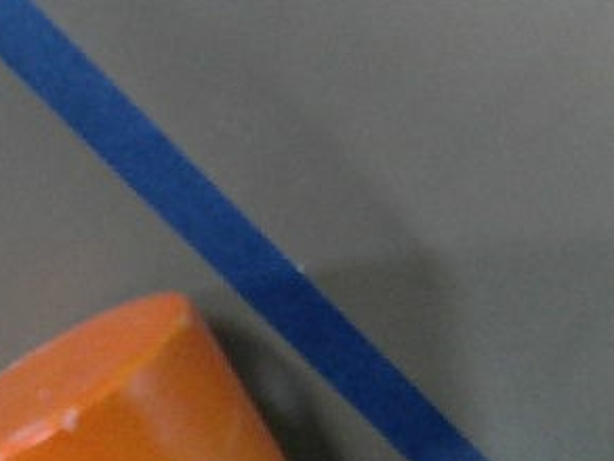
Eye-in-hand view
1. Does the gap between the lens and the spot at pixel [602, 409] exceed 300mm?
no
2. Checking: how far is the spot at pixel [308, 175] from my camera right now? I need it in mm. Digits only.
165
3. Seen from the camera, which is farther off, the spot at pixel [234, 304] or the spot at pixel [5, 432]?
spot at pixel [234, 304]
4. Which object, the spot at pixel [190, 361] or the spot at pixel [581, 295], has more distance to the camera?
spot at pixel [581, 295]
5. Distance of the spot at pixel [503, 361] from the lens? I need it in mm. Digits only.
178
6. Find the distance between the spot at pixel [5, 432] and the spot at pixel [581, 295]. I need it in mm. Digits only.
108
